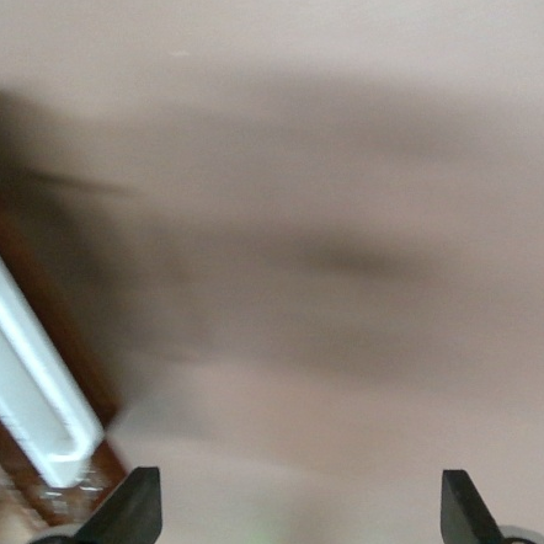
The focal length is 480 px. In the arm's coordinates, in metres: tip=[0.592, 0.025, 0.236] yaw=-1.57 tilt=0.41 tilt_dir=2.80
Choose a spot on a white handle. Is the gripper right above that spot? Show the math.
White handle: at (10, 355)
Where the gripper would land: (360, 200)
Error right in the picture ≈ -0.211 m
Error up in the picture ≈ -0.058 m
Picture right, in the arm's axes = (cos(yaw), sin(yaw)) = (cos(-1.57), sin(-1.57)) = (0.001, -1.000)
Picture up, in the arm's axes = (-sin(yaw), cos(yaw)) = (1.000, 0.001)
Move = error right · picture right + error up · picture up = -0.211 · (0.001, -1.000) + (-0.058) · (1.000, 0.001) = (-0.058, 0.211) m
Goal = tip + move = (0.592, 0.025) + (-0.058, 0.211) = (0.534, 0.236) m
Distance to move = √((-0.058)² + 0.211²) = 0.219 m
Lined up (within 0.02 m)? 0.219 ≥ 0.02, so no
